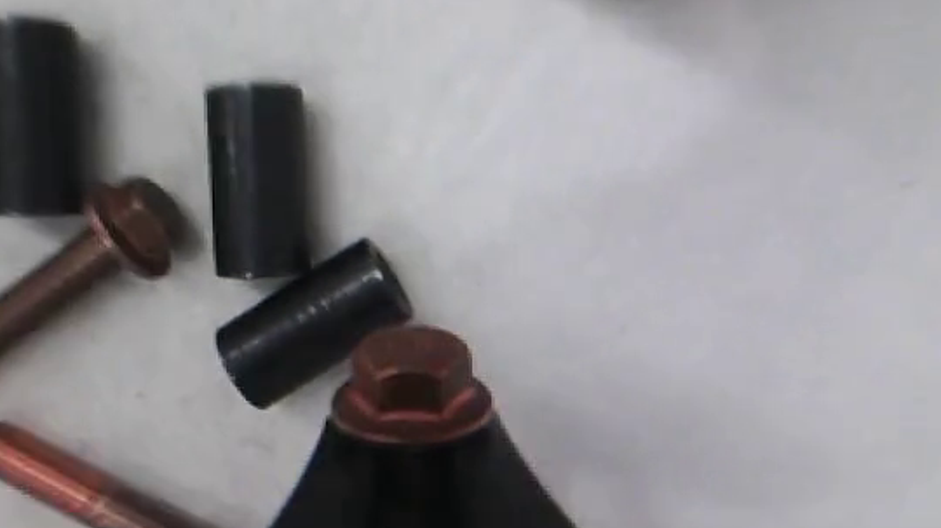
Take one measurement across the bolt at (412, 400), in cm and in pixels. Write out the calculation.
Physical size ≈ 1.4 cm
Endpoints: (412, 326), (412, 446)
Size in the image = 446 − 326 = 120 px
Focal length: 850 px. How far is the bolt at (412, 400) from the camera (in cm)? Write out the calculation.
Distance from the camera = focal length × physical size / size in the image = 850 × 1.4 / 120 = 9.9 cm
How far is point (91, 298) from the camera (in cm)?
16.0
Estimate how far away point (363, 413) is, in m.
0.097
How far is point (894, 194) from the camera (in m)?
0.160
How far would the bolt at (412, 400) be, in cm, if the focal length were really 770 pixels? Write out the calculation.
Distance from the camera = focal length × physical size / size in the image = 770 × 1.4 / 120 = 9.0 cm
